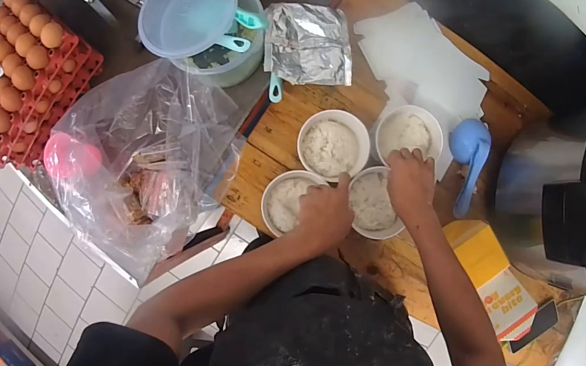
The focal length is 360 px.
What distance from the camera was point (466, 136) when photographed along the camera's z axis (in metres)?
0.655

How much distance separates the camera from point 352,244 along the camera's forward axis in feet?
2.232

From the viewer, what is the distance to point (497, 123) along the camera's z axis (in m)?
0.689

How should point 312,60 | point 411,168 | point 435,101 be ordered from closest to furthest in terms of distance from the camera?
point 411,168
point 312,60
point 435,101

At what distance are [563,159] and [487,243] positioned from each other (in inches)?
12.49

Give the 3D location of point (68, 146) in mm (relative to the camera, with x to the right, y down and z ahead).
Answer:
(-309, -43, 424)

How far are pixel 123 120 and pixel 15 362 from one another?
1.270 metres

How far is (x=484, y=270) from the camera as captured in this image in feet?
1.743

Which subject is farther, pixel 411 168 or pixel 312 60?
pixel 312 60

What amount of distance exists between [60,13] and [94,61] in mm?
199

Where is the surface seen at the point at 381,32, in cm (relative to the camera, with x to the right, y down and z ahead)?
(18.3, -31.2, 69.1)

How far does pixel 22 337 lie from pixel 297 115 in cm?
169.8

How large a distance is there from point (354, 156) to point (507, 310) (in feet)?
1.345

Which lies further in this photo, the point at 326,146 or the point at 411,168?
the point at 326,146

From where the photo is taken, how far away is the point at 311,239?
49.2 centimetres

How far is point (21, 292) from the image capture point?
1253mm

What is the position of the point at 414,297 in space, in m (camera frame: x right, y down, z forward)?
(0.247, 0.241, 0.690)

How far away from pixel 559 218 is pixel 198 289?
1.612 feet

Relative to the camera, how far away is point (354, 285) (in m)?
0.454

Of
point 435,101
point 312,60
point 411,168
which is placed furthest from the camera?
point 435,101

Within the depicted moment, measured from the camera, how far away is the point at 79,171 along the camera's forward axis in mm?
441

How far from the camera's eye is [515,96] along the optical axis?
0.691 metres

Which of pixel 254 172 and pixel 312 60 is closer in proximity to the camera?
pixel 312 60
